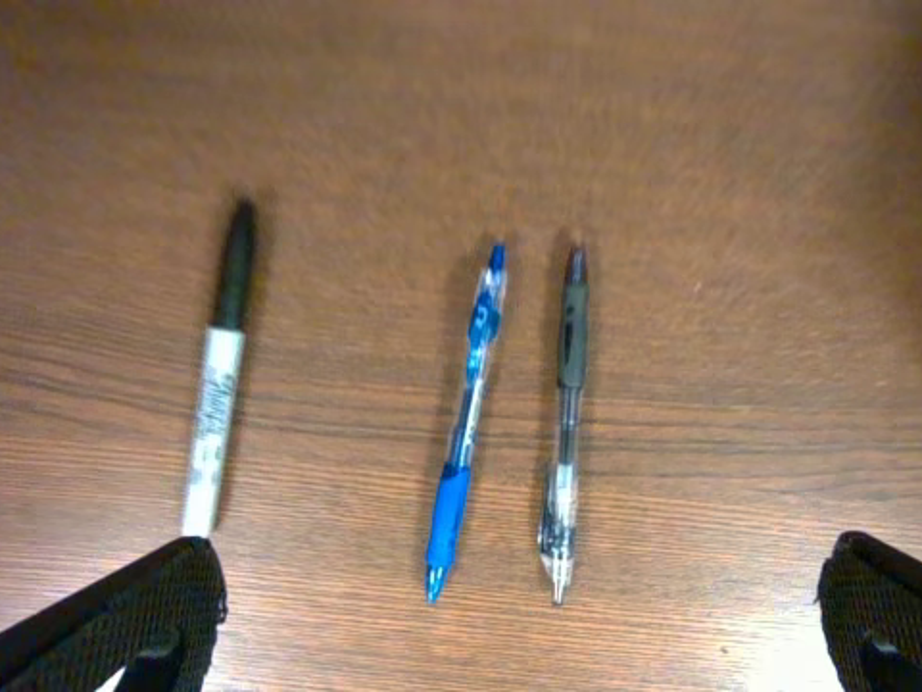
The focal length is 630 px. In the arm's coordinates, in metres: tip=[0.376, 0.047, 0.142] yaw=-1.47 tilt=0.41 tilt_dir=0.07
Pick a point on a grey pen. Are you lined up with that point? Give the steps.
Grey pen: at (559, 508)
Where the gripper would land: (523, 414)
Error right in the picture ≈ 0.014 m
Error up in the picture ≈ -0.037 m
Picture right, in the arm's axes = (cos(yaw), sin(yaw)) = (cos(-1.47), sin(-1.47)) = (0.101, -0.995)
Picture up, in the arm's axes = (-sin(yaw), cos(yaw)) = (0.995, 0.101)
Move = error right · picture right + error up · picture up = 0.014 · (0.101, -0.995) + (-0.037) · (0.995, 0.101) = (-0.035, -0.018) m
Target = tip + move = (0.376, 0.047) + (-0.035, -0.018) = (0.341, 0.029) m
Length of the move = √((-0.035)² + (-0.018)²) = 0.039 m
Lined up (within 0.02 m)? 0.039 ≥ 0.02, so no
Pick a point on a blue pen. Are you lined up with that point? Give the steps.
Blue pen: at (492, 287)
Where the gripper would land: (523, 414)
Error right in the picture ≈ -0.012 m
Error up in the picture ≈ 0.050 m
Picture right, in the arm's axes = (cos(yaw), sin(yaw)) = (cos(-1.47), sin(-1.47)) = (0.101, -0.995)
Picture up, in the arm's axes = (-sin(yaw), cos(yaw)) = (0.995, 0.101)
Move = error right · picture right + error up · picture up = -0.012 · (0.101, -0.995) + 0.050 · (0.995, 0.101) = (0.049, 0.017) m
Target = tip + move = (0.376, 0.047) + (0.049, 0.017) = (0.425, 0.064) m
Length of the move = √(0.049² + 0.017²) = 0.052 m
Lined up (within 0.02 m)? 0.052 ≥ 0.02, so no
